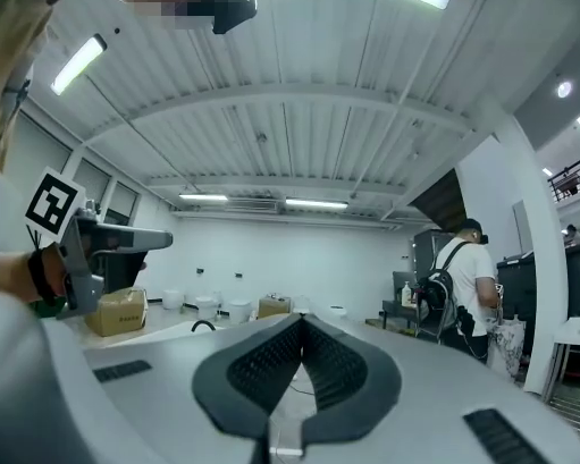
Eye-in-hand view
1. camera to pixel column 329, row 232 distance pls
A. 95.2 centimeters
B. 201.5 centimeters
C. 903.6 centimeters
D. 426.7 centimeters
D
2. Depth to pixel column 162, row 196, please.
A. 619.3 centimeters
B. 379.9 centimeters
B
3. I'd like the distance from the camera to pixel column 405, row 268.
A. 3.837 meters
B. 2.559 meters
A
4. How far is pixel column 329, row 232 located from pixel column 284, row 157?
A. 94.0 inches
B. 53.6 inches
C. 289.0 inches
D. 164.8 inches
A
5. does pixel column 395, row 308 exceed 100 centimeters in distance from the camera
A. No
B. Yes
B
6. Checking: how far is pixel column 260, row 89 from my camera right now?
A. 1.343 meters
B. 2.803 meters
A
